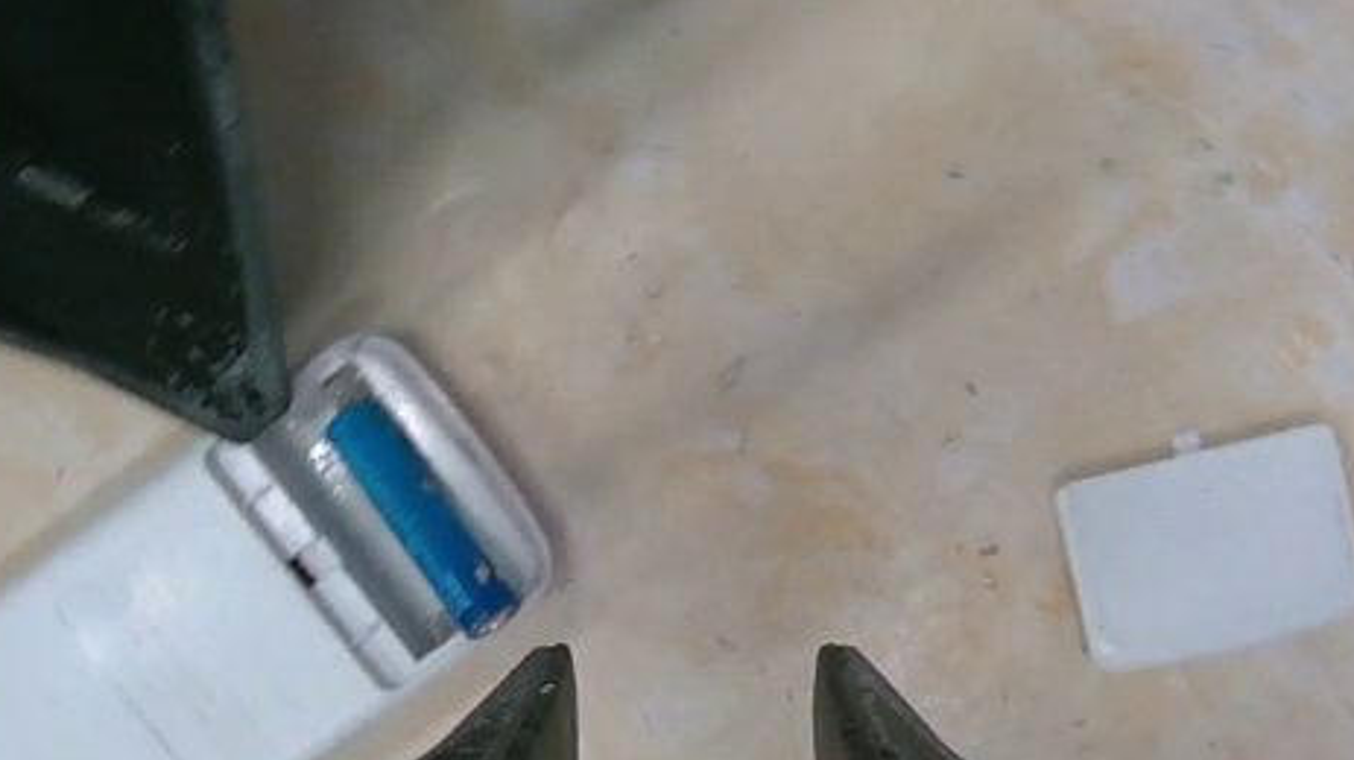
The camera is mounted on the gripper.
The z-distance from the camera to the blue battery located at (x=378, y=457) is 0.200 metres.
